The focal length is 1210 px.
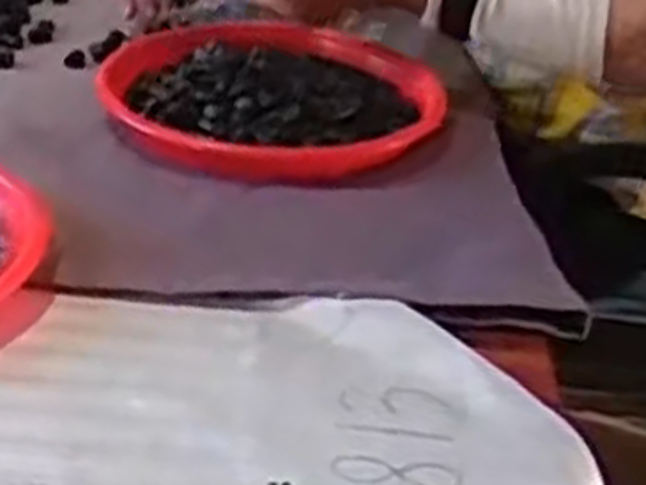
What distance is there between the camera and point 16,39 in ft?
3.027

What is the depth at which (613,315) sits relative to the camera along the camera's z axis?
0.913 meters

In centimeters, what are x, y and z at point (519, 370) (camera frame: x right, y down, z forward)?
(9.8, 6.5, 61.8)

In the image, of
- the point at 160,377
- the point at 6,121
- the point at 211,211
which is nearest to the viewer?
the point at 160,377

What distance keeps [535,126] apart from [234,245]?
0.942 feet

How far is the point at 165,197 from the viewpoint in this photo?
73.9 cm

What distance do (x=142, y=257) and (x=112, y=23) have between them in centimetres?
32.5

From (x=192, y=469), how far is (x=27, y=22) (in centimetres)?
52.3

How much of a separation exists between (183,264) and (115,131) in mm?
170

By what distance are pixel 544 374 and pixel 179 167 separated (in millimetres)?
276

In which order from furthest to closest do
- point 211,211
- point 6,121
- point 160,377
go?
point 6,121, point 211,211, point 160,377

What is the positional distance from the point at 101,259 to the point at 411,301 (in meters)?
0.176

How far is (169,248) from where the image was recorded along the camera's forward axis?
683 millimetres

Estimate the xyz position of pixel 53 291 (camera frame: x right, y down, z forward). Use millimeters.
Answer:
(-148, 27, 657)

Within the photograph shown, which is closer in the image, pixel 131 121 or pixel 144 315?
pixel 144 315

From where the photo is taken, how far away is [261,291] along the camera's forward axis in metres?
0.659

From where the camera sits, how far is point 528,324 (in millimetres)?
638

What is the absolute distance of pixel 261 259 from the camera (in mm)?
673

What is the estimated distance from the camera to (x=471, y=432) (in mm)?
568

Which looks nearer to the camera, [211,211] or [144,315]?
[144,315]

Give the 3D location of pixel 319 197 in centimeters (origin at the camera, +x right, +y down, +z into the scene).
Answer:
(-0.3, -2.7, 73.9)

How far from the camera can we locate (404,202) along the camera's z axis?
0.719 metres
